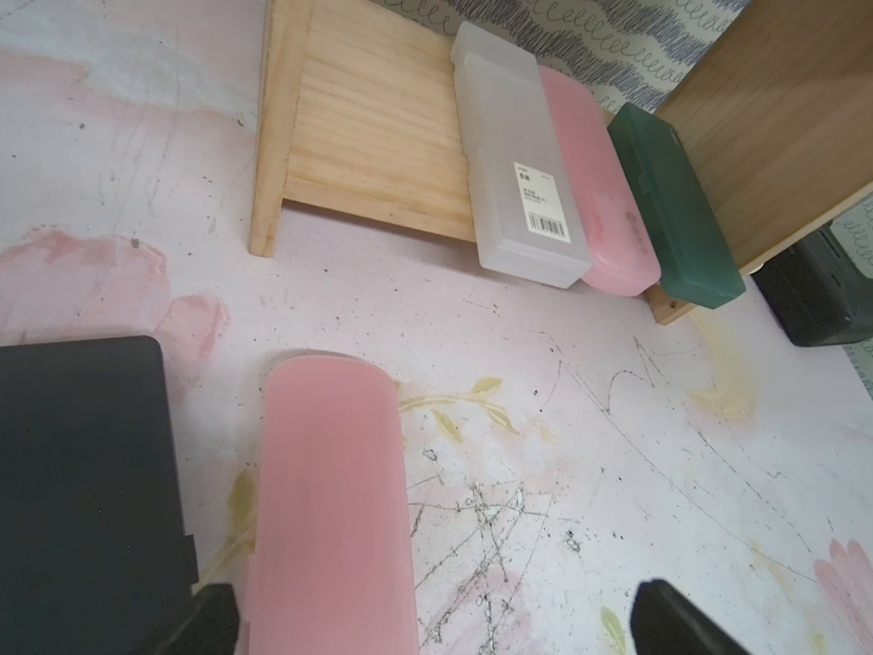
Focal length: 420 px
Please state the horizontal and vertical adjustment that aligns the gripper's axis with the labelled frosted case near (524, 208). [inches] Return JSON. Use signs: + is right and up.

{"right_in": 2.2, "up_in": 2.1}

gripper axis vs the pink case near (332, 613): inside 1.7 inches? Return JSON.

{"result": false}

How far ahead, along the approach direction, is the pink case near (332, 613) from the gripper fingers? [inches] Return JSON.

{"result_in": 2.4}

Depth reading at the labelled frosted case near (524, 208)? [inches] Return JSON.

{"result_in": 10.2}

